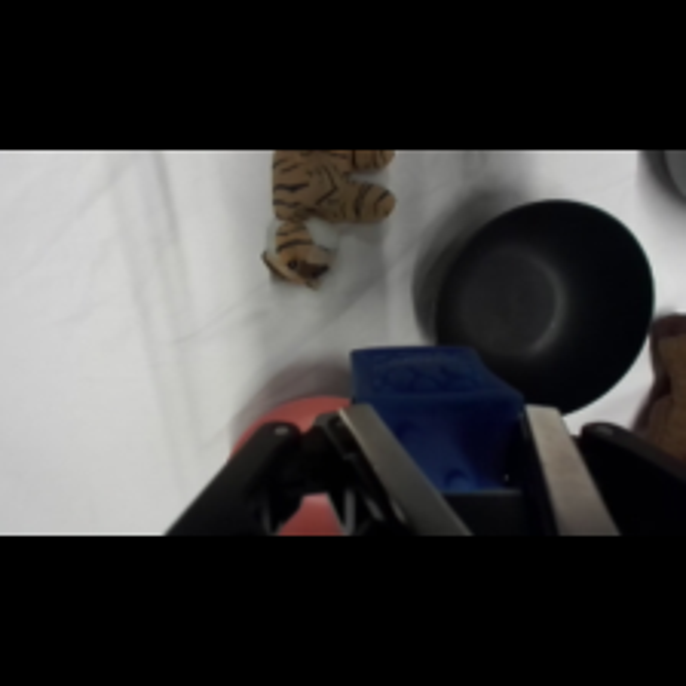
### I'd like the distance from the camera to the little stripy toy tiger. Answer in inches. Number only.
11.7

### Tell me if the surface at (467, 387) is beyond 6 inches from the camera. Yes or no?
No

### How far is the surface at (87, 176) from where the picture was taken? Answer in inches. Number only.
12.3

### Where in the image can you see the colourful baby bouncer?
Colourful baby bouncer not found

